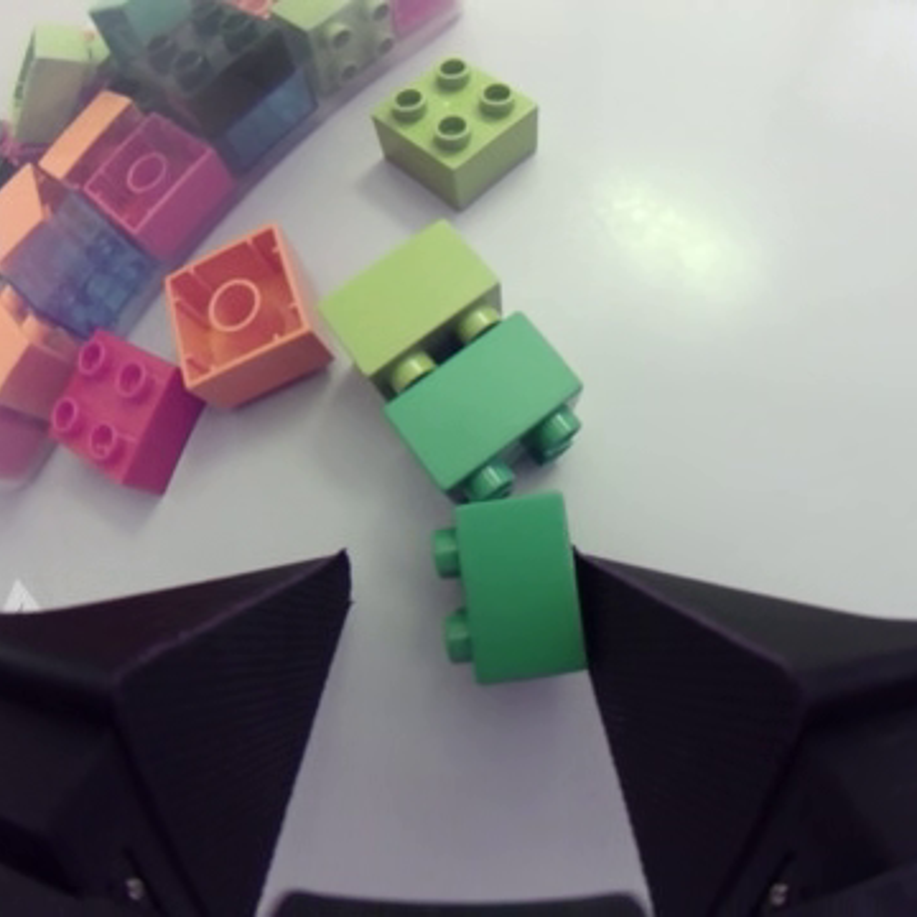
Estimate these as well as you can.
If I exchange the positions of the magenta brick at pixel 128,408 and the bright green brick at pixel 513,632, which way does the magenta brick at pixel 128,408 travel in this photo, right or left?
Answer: Right.
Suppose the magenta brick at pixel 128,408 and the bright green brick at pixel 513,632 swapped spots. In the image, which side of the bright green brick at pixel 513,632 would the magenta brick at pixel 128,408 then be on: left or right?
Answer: Right.
